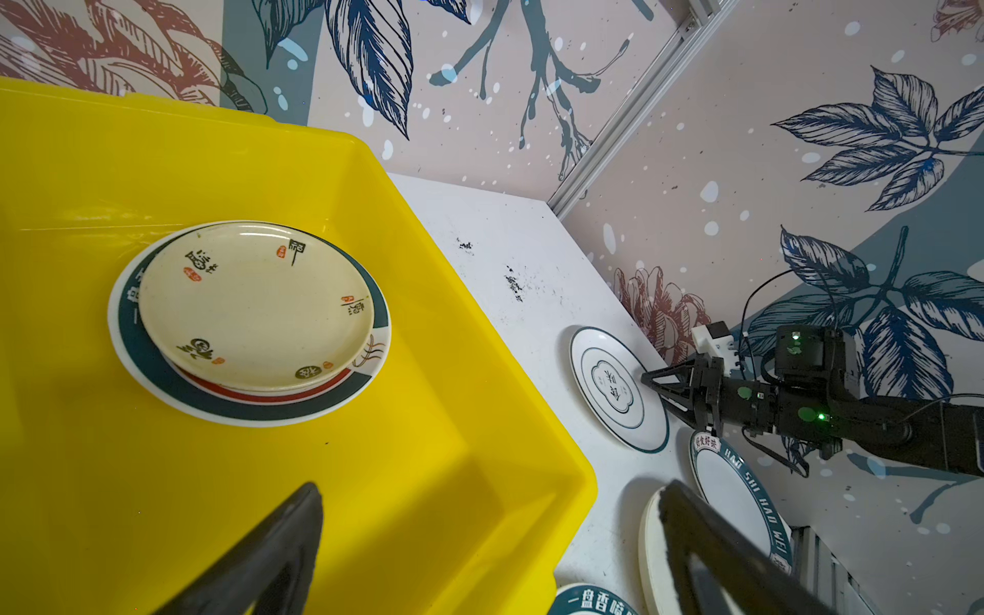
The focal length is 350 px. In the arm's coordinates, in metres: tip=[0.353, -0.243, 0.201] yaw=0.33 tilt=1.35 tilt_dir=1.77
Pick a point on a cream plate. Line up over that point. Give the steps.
Cream plate: at (254, 300)
Spot straight below the gripper: below the picture
Gap right in the picture ≈ -0.114 m
Gap up in the picture ≈ 0.170 m
Picture right, in the arm's axes = (cos(yaw), sin(yaw)) = (cos(0.33), sin(0.33)) = (0.946, 0.324)
Picture up, in the arm's axes = (-sin(yaw), cos(yaw)) = (-0.324, 0.946)
Move = gap right × picture right + gap up × picture up = -0.114 × (0.946, 0.324) + 0.170 × (-0.324, 0.946) = (-0.163, 0.124) m
New position = tip + move = (0.353, -0.243) + (-0.163, 0.124) = (0.190, -0.119) m
Length of the move = √((-0.163)² + 0.124²) = 0.205 m
Lined up to begin with (within 0.02 m)? 0.205 ≥ 0.02, so no
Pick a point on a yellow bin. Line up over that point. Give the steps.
Yellow bin: at (452, 475)
Spot straight below the gripper: below the picture
Gap right in the picture ≈ 0.077 m
Gap up in the picture ≈ 0.089 m
Picture right, in the arm's axes = (cos(yaw), sin(yaw)) = (cos(0.33), sin(0.33)) = (0.946, 0.324)
Picture up, in the arm's axes = (-sin(yaw), cos(yaw)) = (-0.324, 0.946)
Move = gap right × picture right + gap up × picture up = 0.077 × (0.946, 0.324) + 0.089 × (-0.324, 0.946) = (0.044, 0.109) m
New position = tip + move = (0.353, -0.243) + (0.044, 0.109) = (0.397, -0.134) m
Length of the move = √(0.044² + 0.109²) = 0.118 m
Lined up to begin with (within 0.02 m)? 0.118 ≥ 0.02, so no
